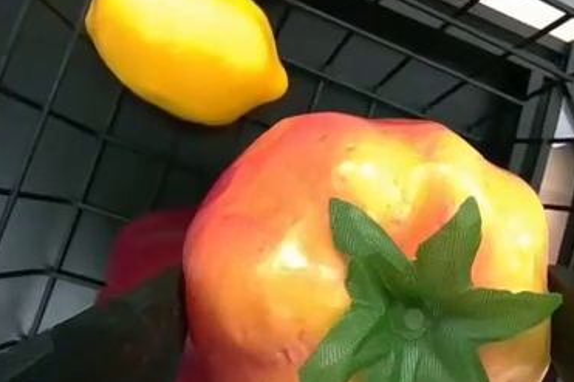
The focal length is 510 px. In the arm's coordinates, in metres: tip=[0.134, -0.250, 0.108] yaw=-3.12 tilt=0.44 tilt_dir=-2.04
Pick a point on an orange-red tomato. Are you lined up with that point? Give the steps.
Orange-red tomato: pixel (362, 296)
Going straight down, the gripper lands at: (378, 295)
Gap right in the picture ≈ -0.010 m
Gap up in the picture ≈ 0.003 m
Picture right, in the arm's axes = (cos(yaw), sin(yaw)) = (cos(-3.12), sin(-3.12)) = (-1.000, -0.022)
Picture up, in the arm's axes = (-sin(yaw), cos(yaw)) = (0.022, -1.000)
Move = gap right * picture right + gap up * picture up = -0.010 * (-1.000, -0.022) + 0.003 * (0.022, -1.000) = (0.010, -0.003) m
New position = tip + move = (0.134, -0.250) + (0.010, -0.003) = (0.144, -0.253) m
Length of the move = sqrt(0.010^2 + (-0.003)^2) = 0.010 m
Lined up (within 0.02 m)? 0.010 < 0.02, so yes
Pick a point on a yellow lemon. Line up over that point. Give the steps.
Yellow lemon: pixel (184, 37)
Going straight down, the gripper lands at: (378, 295)
Gap right in the picture ≈ -0.045 m
Gap up in the picture ≈ 0.076 m
Picture right, in the arm's axes = (cos(yaw), sin(yaw)) = (cos(-3.12), sin(-3.12)) = (-1.000, -0.022)
Picture up, in the arm's axes = (-sin(yaw), cos(yaw)) = (0.022, -1.000)
Move = gap right * picture right + gap up * picture up = -0.045 * (-1.000, -0.022) + 0.076 * (0.022, -1.000) = (0.047, -0.075) m
New position = tip + move = (0.134, -0.250) + (0.047, -0.075) = (0.181, -0.325) m
Length of the move = sqrt(0.047^2 + (-0.075)^2) = 0.089 m
Lined up already (within 0.02 m)? 0.089 >= 0.02, so no
